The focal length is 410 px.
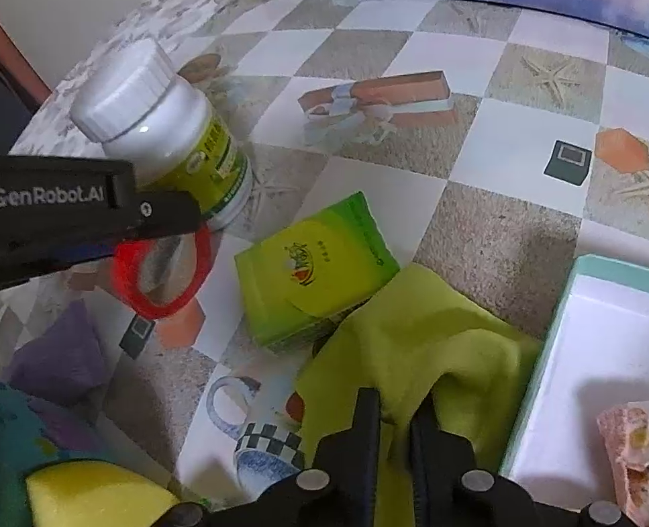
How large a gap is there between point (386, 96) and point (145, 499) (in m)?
0.24

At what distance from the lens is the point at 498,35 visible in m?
0.23

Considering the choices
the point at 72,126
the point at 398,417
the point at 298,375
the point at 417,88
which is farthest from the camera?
the point at 72,126

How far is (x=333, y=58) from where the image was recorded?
268 mm

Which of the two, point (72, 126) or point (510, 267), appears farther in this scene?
point (72, 126)

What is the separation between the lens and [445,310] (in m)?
0.14

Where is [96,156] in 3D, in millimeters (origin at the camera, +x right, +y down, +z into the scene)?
(-213, -100, 329)

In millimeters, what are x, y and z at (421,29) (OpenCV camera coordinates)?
(63, -169, 255)

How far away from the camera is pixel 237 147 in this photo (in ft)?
0.69

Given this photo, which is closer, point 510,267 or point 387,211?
point 510,267

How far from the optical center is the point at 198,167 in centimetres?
18.6

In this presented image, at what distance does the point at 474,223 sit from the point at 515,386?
0.265 ft

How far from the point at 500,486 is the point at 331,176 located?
0.577ft

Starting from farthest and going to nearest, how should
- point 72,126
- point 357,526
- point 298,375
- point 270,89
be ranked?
1. point 72,126
2. point 270,89
3. point 298,375
4. point 357,526

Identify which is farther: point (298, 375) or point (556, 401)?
point (298, 375)

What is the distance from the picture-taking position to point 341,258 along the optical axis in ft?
0.53

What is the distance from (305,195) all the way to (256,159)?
50 millimetres

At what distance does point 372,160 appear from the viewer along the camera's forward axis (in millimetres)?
211

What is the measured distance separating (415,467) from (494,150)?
0.531 feet

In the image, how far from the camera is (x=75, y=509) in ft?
0.36

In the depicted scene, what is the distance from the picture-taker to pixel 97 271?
0.828ft

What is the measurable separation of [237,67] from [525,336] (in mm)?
291

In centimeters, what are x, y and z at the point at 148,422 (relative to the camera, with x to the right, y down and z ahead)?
(-9.3, 7.9, 18.8)
